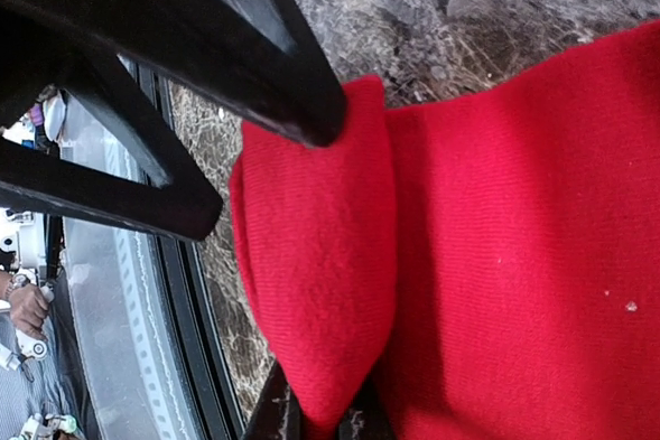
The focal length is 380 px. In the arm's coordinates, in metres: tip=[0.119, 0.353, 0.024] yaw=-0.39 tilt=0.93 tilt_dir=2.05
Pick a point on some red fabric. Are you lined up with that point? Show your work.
Red fabric: at (479, 250)
Going straight down, the gripper lands at: (347, 365)
Offset right in the image ≈ 0.031 m
Offset up in the image ≈ 0.029 m
Image right, in the arm's axes = (cos(yaw), sin(yaw)) = (cos(-0.39), sin(-0.39)) = (0.925, -0.380)
Image up, in the arm's axes = (-sin(yaw), cos(yaw)) = (0.380, 0.925)
Move = offset right × image right + offset up × image up = 0.031 × (0.925, -0.380) + 0.029 × (0.380, 0.925) = (0.040, 0.015) m
Target = tip + move = (0.119, 0.353) + (0.040, 0.015) = (0.159, 0.368) m
Length of the move = √(0.040² + 0.015²) = 0.043 m
Lined up (within 0.02 m)? 0.043 ≥ 0.02, so no
